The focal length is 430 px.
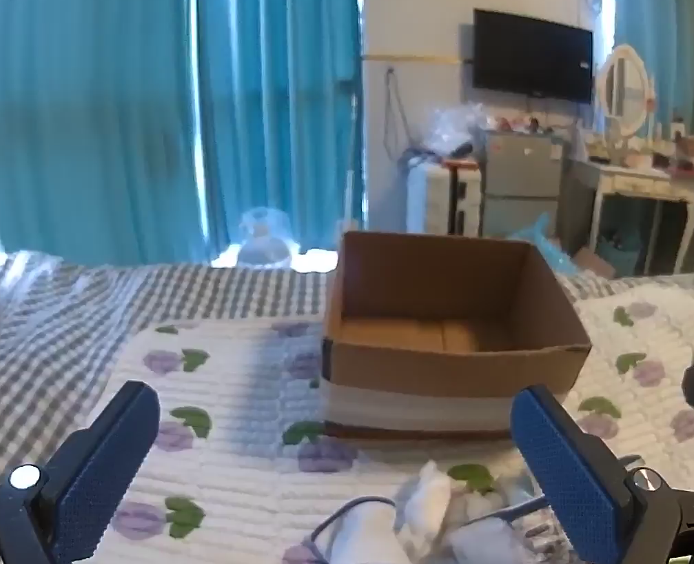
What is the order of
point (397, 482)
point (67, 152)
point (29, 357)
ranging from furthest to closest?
point (67, 152)
point (29, 357)
point (397, 482)

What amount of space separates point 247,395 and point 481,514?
9.67 inches

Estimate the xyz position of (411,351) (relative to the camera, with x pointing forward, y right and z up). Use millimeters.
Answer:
(298, 46, -50)

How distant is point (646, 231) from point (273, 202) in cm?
227.3

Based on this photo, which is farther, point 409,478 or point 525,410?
point 409,478

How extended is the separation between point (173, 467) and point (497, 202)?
1.834 meters

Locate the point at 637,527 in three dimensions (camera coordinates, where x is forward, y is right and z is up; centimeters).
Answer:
(5.1, 5.0, -4.3)

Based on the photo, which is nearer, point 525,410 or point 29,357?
point 525,410

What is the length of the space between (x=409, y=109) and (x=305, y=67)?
591 mm

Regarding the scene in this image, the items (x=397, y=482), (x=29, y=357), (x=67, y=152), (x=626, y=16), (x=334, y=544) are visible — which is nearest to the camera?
(x=334, y=544)

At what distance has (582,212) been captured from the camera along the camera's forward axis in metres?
1.964

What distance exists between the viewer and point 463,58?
1.940m

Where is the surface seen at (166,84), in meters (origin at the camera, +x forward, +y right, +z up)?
(1.719, -0.846, 0.926)

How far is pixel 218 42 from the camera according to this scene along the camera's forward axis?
194.8 centimetres

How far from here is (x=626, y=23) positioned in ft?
5.577

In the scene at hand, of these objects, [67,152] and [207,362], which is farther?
[67,152]

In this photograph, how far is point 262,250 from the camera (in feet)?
5.539

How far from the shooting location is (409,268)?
0.469 metres

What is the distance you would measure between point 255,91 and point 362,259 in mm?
1966

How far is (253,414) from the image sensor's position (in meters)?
0.382

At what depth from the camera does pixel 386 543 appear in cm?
23.9

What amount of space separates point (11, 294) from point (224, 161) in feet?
5.943

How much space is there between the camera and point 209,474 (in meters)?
0.310
